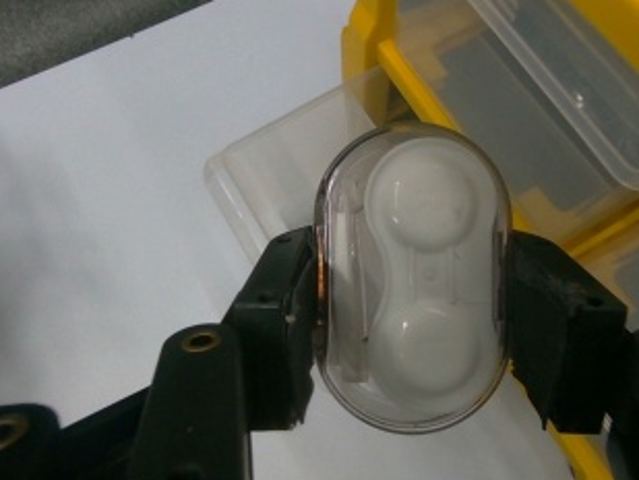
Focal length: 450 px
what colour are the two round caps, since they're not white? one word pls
White

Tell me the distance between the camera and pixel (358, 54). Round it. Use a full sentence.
Looking through the camera, pixel (358, 54) is about 21 centimetres away.

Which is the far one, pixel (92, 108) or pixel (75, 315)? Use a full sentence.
Comparing how far pixel (92, 108) and pixel (75, 315) are from the camera, the farther is pixel (92, 108).

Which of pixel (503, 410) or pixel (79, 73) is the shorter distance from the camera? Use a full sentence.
Pixel (503, 410) and pixel (79, 73) differ in depth, and the closer of them is pixel (503, 410).

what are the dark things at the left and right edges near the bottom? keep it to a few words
The gripper's fingers

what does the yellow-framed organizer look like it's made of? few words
Yellow and clear plastic

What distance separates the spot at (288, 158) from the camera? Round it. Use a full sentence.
Seen from the camera, the spot at (288, 158) lies at a depth of 23 centimetres.

